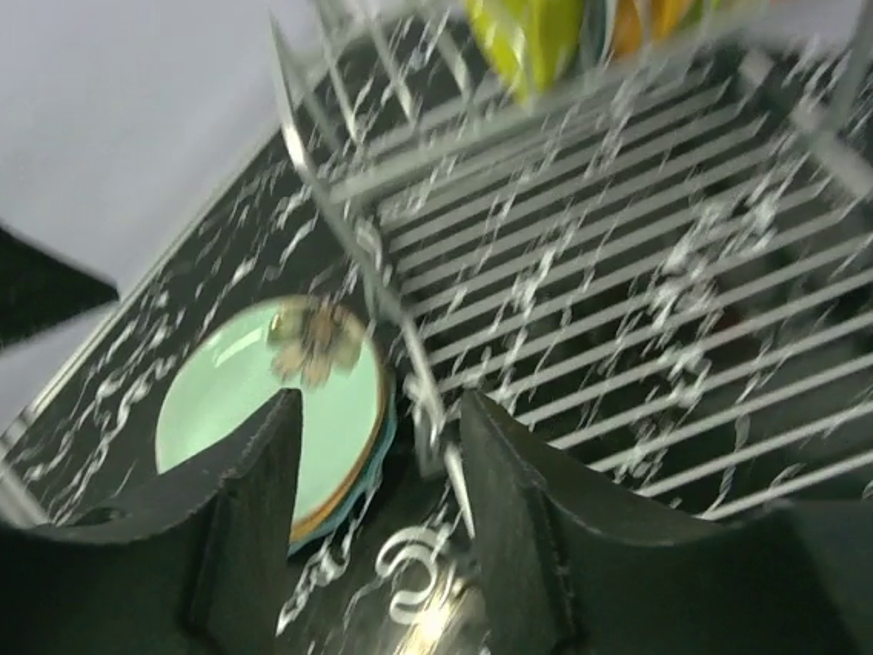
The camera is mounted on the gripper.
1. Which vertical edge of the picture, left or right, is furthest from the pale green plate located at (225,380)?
right
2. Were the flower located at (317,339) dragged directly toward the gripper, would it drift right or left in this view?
right
